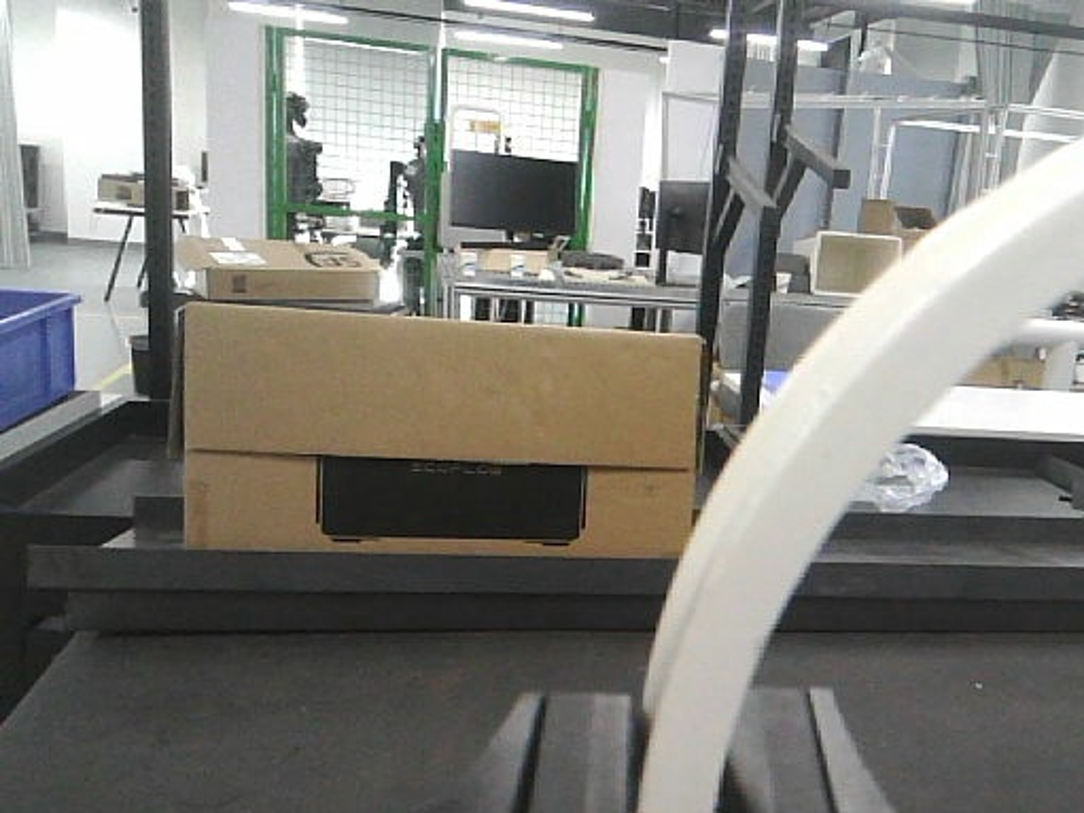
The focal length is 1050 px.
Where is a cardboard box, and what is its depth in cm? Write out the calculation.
Pixel: (351, 434)
Opposite edges: (185, 425), (694, 437)
Size in the image = √((694 - 185)² + (437 - 425)²) = 509 px
True size ≈ 44.4 cm
Depth = focal length · true size / size in the image = 1050 · 44.4 / 509 = 91.6 cm
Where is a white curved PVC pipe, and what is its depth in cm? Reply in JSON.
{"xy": [1034, 238], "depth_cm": 7.7}
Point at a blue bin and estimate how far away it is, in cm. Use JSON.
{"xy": [35, 317], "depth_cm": 152.6}
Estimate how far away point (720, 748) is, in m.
0.084
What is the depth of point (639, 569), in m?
0.975
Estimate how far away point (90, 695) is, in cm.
81.0
